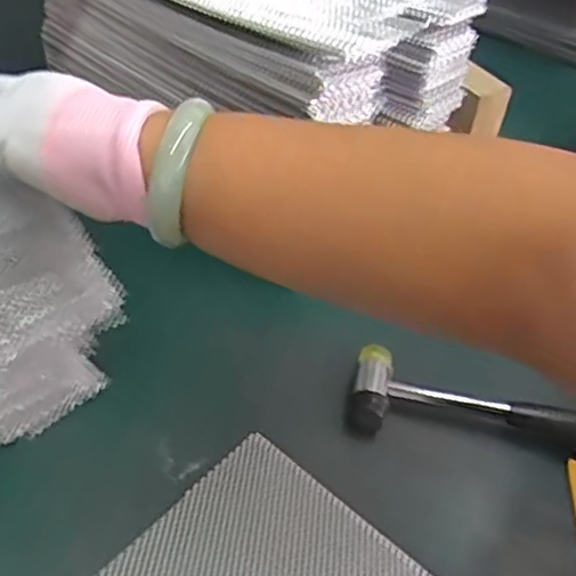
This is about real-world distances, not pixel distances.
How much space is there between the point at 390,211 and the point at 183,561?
237mm

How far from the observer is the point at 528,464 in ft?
1.57

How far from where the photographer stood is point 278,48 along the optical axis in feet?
1.61

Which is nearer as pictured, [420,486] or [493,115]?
[420,486]

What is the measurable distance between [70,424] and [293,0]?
15.55 inches

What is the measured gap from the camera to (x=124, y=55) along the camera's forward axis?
23.64 inches

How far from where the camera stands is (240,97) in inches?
20.87

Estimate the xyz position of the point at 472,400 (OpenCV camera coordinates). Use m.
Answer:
(0.124, 0.075, 0.491)

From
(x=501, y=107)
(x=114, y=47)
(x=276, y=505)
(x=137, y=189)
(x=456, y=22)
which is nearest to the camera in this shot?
(x=137, y=189)

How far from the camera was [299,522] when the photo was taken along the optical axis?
17.27 inches

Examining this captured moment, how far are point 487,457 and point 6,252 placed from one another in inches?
12.65

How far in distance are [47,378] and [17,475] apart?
2.27 inches

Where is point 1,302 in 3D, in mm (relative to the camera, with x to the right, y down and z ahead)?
(-152, 7, 394)

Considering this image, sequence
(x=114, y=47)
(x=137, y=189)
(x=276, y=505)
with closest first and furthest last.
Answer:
(x=137, y=189) → (x=276, y=505) → (x=114, y=47)

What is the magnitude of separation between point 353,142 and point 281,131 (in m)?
0.03

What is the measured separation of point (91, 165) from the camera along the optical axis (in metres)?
0.34

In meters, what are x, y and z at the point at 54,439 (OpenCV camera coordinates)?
(-0.145, 0.093, 0.464)

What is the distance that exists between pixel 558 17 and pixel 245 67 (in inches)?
22.60

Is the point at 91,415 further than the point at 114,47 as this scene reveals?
No

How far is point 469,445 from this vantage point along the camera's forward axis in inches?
19.13

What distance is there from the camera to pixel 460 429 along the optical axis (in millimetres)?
493

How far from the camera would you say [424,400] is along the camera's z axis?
49.7 cm
